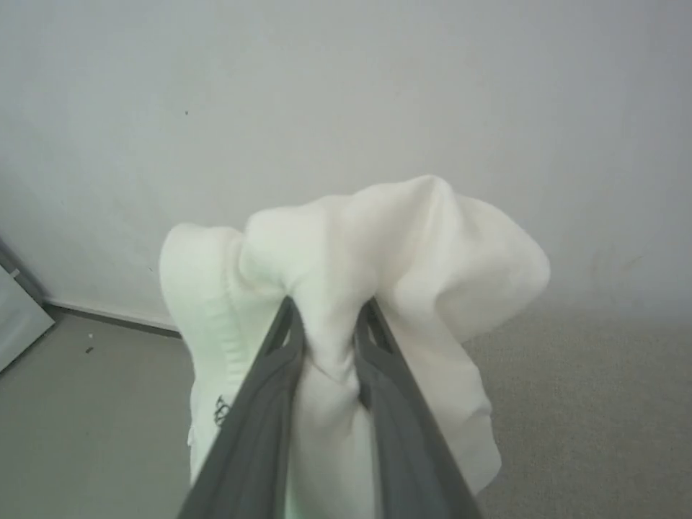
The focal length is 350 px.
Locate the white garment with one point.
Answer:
(380, 246)

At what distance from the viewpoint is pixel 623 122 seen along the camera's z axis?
0.32 m

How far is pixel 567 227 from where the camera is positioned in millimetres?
400

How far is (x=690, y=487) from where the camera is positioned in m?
0.22

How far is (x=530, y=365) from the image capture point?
1.069 feet

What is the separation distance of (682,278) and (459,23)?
362mm

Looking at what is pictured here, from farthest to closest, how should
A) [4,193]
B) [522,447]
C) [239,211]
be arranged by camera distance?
[4,193]
[239,211]
[522,447]

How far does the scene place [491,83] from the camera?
1.112 ft

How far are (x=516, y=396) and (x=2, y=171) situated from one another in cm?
125.0

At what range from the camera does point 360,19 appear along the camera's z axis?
1.139ft

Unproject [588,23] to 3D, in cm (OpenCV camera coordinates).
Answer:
(20.0, -19.5, 28.1)

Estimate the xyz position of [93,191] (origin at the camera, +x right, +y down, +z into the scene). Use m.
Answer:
(-0.555, -0.150, 0.761)

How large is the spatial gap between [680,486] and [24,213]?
1.41 metres

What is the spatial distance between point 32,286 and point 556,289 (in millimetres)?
1385

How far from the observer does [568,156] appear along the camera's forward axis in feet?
1.16

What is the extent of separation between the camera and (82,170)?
0.73m

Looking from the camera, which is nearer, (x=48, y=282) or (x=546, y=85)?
(x=546, y=85)

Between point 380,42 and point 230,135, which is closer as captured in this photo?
point 380,42

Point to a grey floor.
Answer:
(63,404)
